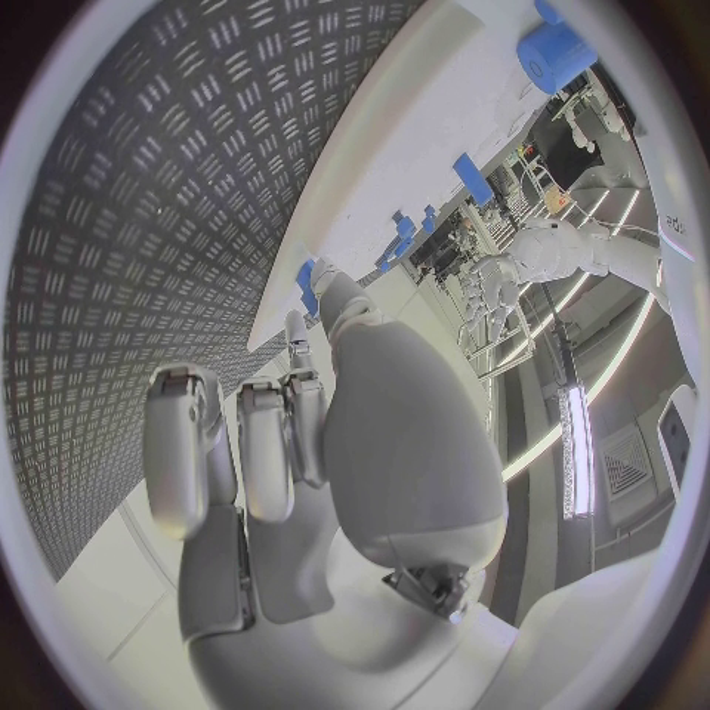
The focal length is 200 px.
Q: Who's farther from the camera here, the spot at column 372, row 164 or the spot at column 382, row 218?
A: the spot at column 382, row 218
Q: Please verify whether the lens is less than 3.8 in from the spot at column 261, row 215. Answer yes or no.
A: yes
Q: What's the depth of the spot at column 219, row 265 in this frame?
A: 2.8 in
